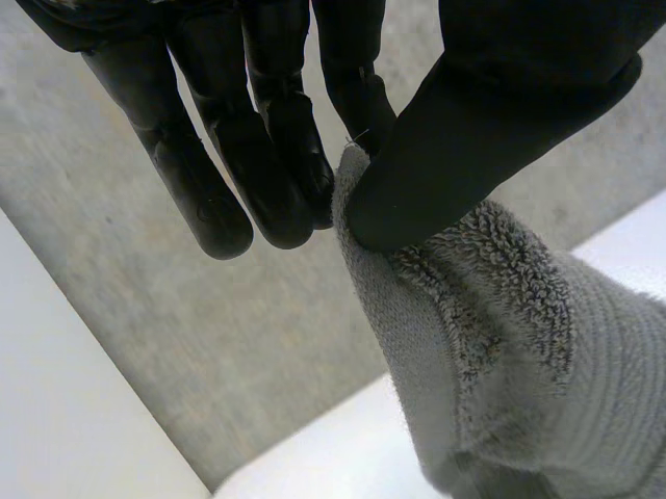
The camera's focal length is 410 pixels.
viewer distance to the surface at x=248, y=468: 69 centimeters.
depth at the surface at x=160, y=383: 68 centimeters.
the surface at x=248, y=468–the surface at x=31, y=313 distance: 41 centimeters.
